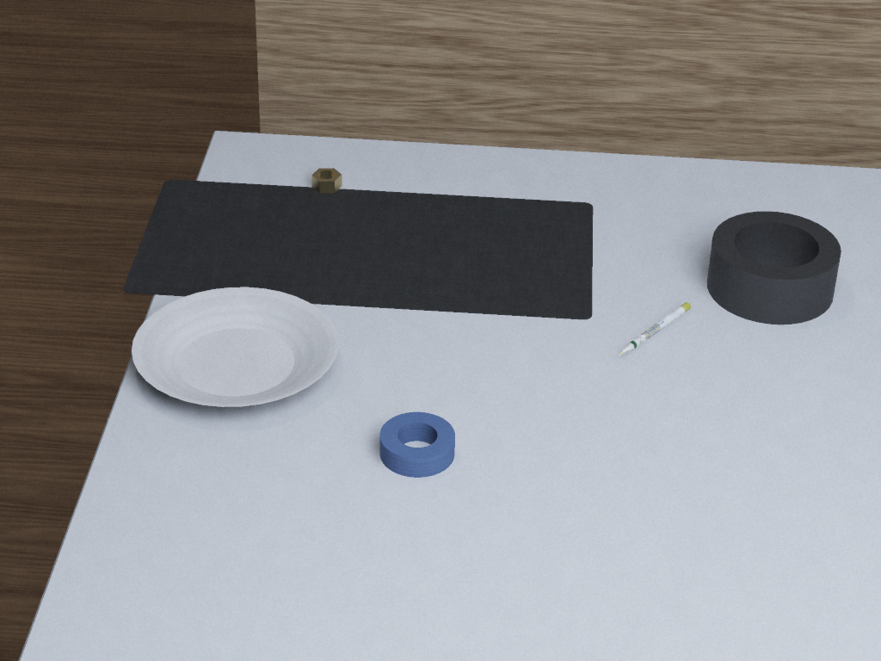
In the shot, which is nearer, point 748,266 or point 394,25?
point 748,266

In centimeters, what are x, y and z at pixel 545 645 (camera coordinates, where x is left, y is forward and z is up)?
(-7.4, 129.9, -22.3)

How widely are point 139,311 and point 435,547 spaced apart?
179.4 cm

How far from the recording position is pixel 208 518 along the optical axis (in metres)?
1.403

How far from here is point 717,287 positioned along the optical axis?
5.417 ft

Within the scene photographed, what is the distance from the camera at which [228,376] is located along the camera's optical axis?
5.068 feet

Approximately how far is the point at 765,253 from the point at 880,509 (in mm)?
347

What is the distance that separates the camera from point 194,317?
5.251 ft

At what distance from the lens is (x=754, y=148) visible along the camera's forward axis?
7.319ft

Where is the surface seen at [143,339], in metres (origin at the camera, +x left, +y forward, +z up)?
(0.252, 1.559, -0.008)

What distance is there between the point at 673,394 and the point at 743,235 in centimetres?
21.2

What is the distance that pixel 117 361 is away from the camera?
9.766 ft

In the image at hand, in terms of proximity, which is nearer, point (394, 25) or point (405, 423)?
point (405, 423)

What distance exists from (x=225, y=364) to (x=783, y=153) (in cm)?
93.4

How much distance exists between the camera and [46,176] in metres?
3.450

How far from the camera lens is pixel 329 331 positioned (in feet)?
5.158

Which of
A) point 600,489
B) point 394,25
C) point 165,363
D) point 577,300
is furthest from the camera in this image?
point 394,25

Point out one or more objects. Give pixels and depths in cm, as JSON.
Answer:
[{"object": "pen", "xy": [656, 327], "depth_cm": 161.3}, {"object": "plate", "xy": [235, 347], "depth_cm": 157.9}]
